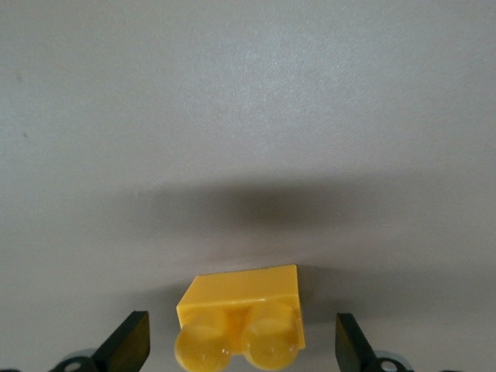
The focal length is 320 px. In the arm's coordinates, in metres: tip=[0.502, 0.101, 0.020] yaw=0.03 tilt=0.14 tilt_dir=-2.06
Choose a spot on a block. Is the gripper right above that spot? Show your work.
Block: at (242, 323)
Spot straight below the gripper: (244, 319)
Error right in the picture ≈ 0.000 m
Error up in the picture ≈ 0.000 m
Picture right, in the arm's axes = (cos(yaw), sin(yaw)) = (cos(0.03), sin(0.03)) = (1.000, 0.030)
Picture up, in the arm's axes = (-sin(yaw), cos(yaw)) = (-0.030, 1.000)
Move = error right × picture right + error up × picture up = 0.000 × (1.000, 0.030) + 0.000 × (-0.030, 1.000) = (0.000, 0.000) m
Goal = tip + move = (0.502, 0.101) + (0.000, 0.000) = (0.502, 0.101) m
Length of the move = √(0.000² + 0.000²) = 0.000 m
Lined up (within 0.02 m)? 0.000 < 0.02, so yes
